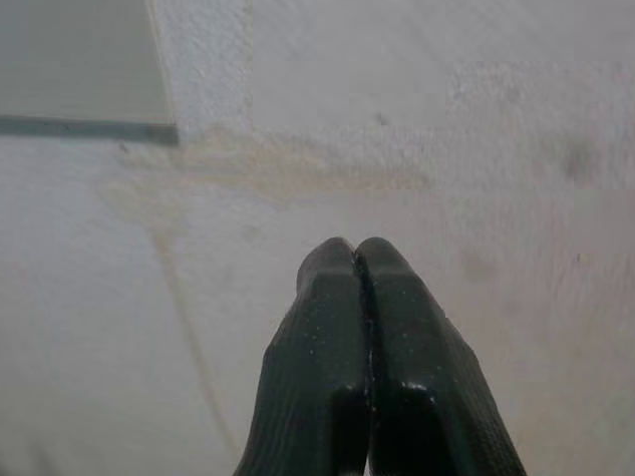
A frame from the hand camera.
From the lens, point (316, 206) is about 0.21 m away.
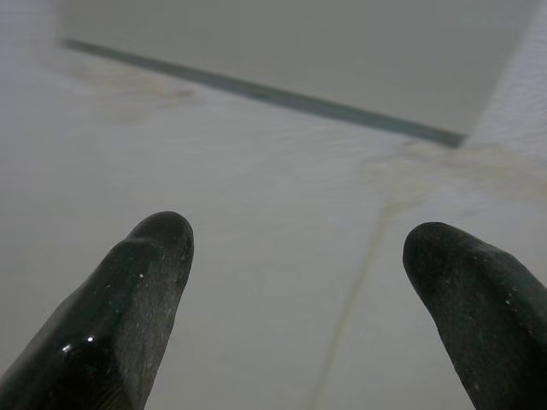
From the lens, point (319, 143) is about 0.26 m away.
